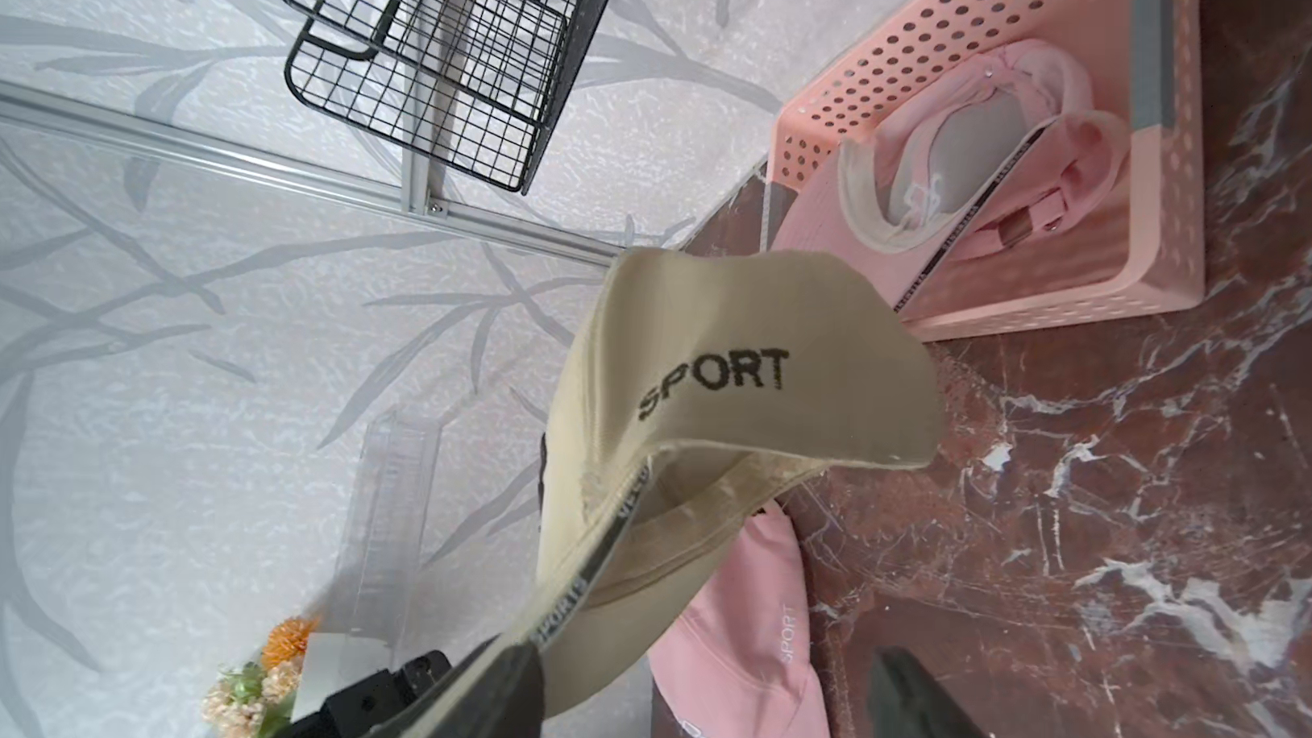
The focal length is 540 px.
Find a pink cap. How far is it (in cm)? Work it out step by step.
Pixel: (736, 679)
Endpoints: (660, 692), (812, 667)
Span in the image = √((812 - 660)² + (692 - 667)²) = 154 px
Actual span ≈ 13.4 cm
Distance = focal length · actual span / span in the image = 540 · 13.4 / 154 = 47.0 cm
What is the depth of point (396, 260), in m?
0.790
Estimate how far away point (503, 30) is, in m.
0.542
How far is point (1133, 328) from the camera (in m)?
0.296
